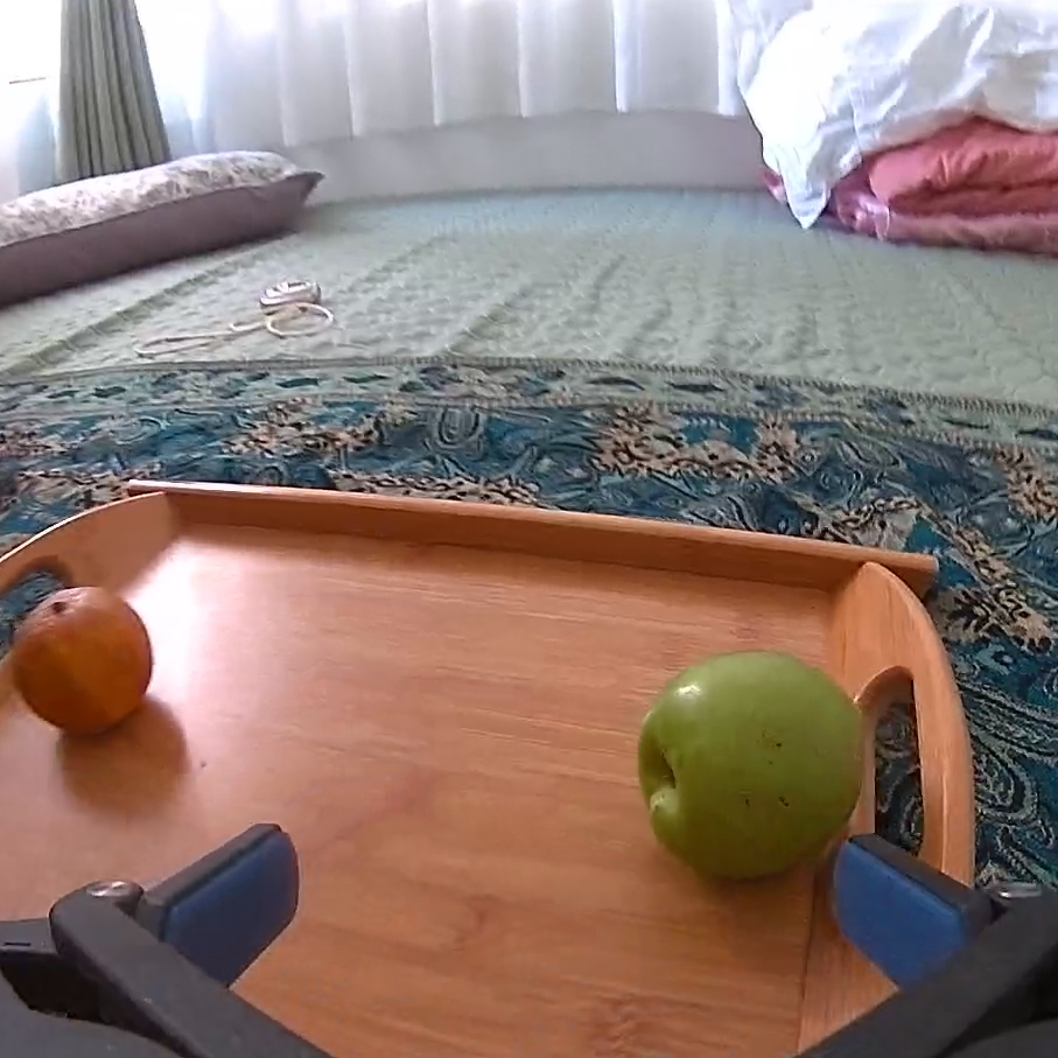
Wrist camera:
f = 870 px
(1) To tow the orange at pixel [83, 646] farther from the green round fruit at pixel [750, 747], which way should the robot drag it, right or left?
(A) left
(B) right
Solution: A
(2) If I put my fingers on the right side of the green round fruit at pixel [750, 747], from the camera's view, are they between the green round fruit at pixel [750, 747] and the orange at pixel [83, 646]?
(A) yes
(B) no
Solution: B
